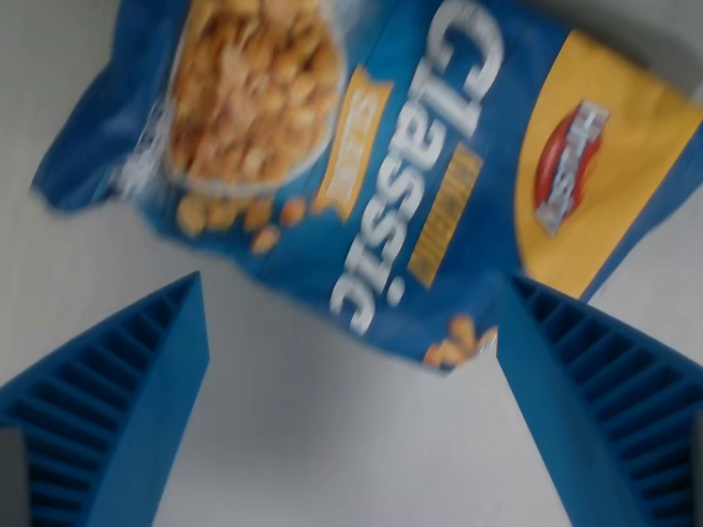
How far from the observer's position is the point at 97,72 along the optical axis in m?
0.287

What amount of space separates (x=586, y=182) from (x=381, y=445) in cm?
15.6

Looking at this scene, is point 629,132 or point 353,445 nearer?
point 629,132

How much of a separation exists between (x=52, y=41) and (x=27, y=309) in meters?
0.114

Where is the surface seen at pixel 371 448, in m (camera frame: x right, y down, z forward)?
(0.009, 0.088, 0.350)

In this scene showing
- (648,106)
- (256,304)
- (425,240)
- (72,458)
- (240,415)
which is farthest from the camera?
(240,415)

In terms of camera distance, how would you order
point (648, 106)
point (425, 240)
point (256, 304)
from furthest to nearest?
1. point (256, 304)
2. point (425, 240)
3. point (648, 106)

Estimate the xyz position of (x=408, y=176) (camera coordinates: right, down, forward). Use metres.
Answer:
(0.022, -0.033, 0.285)

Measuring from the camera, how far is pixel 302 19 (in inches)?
10.61

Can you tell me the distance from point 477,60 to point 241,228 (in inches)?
4.39

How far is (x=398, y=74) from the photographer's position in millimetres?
271

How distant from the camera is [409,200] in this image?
11.34 inches

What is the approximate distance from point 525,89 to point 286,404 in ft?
0.567

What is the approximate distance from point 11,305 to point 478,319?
0.198 metres

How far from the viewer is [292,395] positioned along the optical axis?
339 millimetres

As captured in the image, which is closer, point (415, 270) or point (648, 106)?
point (648, 106)

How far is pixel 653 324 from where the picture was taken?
32.5cm

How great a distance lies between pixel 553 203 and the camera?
0.905 ft

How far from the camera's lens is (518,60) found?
26.4cm

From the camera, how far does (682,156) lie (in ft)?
0.866

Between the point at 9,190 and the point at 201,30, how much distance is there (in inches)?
4.11

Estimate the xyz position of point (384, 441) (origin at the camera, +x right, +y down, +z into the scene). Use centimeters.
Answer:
(1.6, 8.4, 34.8)

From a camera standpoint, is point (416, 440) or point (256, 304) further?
point (416, 440)
